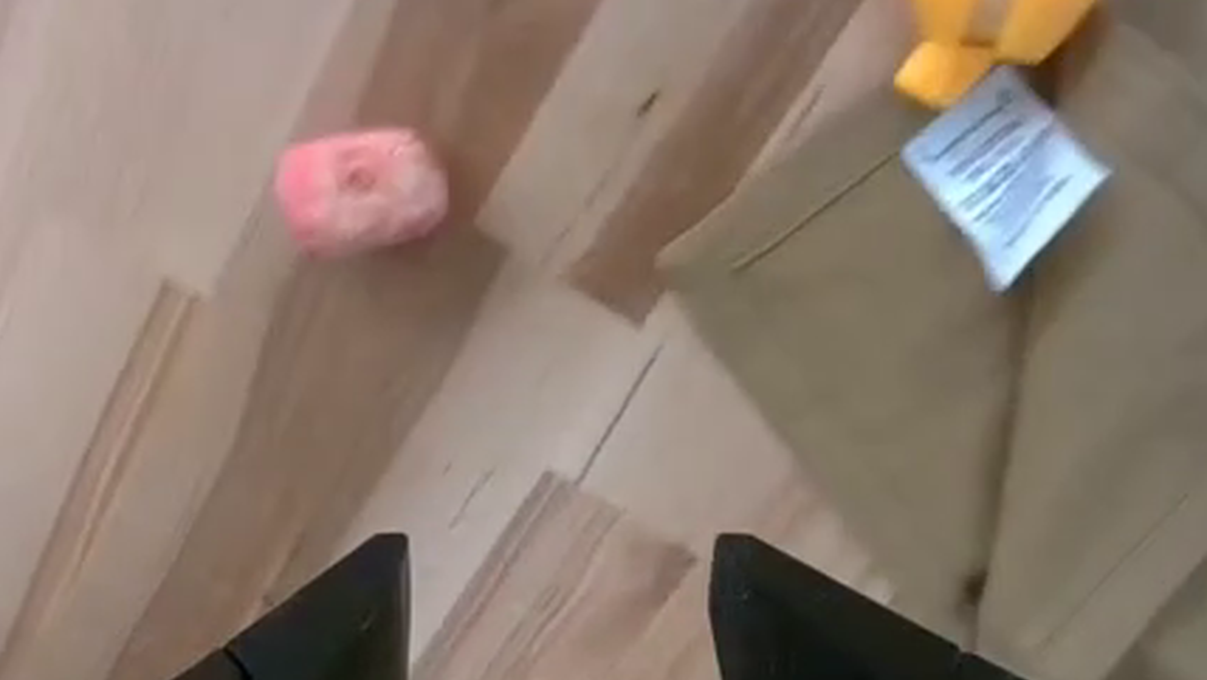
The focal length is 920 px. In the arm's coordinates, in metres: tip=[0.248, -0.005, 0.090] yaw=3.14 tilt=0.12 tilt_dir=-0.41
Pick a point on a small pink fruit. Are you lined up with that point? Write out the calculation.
Small pink fruit: pixel (359, 179)
Going straight down, the gripper lands at: (589, 371)
Gap right in the picture ≈ -0.045 m
Gap up in the picture ≈ 0.043 m
Picture right, in the arm's axes = (cos(yaw), sin(yaw)) = (cos(3.14), sin(3.14)) = (-1.000, 0.002)
Picture up, in the arm's axes = (-sin(yaw), cos(yaw)) = (-0.002, -1.000)
Move = gap right * picture right + gap up * picture up = -0.045 * (-1.000, 0.002) + 0.043 * (-0.002, -1.000) = (0.045, -0.043) m
Target = tip + move = (0.248, -0.005) + (0.045, -0.043) = (0.293, -0.048) m
Length of the move = sqrt(0.045^2 + (-0.043)^2) = 0.062 m
Lined up (within 0.02 m)? 0.062 >= 0.02, so no
